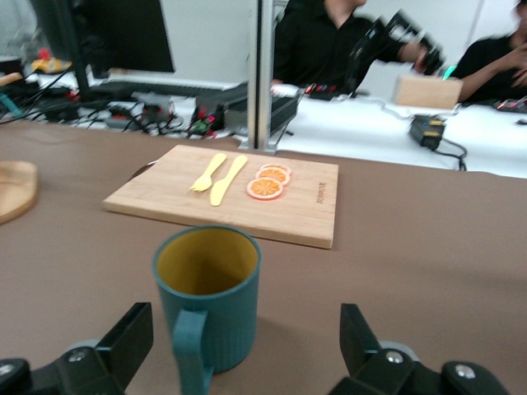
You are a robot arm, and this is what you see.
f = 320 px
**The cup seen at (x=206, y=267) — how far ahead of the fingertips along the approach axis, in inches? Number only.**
4.8

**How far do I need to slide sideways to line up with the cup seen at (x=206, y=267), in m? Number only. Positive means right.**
-0.044

